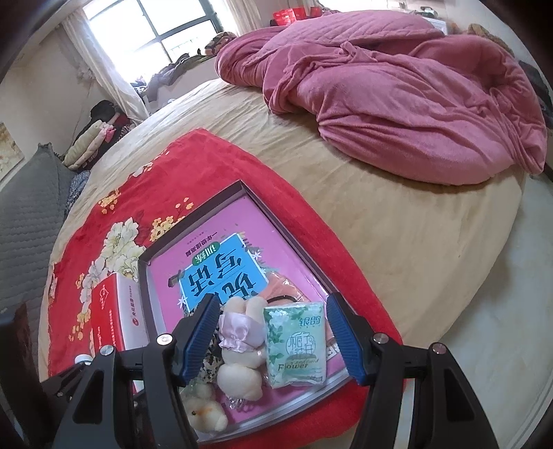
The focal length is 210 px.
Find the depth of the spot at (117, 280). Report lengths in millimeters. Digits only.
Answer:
236
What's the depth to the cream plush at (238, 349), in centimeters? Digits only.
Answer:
17.6
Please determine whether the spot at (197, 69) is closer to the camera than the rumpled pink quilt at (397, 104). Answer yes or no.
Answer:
no
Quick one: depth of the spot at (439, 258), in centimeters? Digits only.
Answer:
20.3
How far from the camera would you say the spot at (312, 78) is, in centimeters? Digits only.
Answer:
30.3
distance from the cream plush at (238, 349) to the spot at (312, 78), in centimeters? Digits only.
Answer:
43.5
